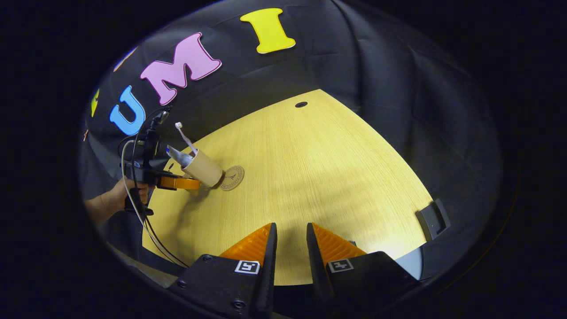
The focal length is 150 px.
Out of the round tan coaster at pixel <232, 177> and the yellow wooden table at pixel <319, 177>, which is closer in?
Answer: yellow wooden table
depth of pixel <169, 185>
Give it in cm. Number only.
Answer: 25.2
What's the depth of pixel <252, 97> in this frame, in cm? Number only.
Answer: 60.5
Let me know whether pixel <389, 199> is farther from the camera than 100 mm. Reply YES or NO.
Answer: YES
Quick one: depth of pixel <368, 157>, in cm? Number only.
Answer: 26.9
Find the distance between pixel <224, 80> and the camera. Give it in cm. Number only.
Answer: 49.4
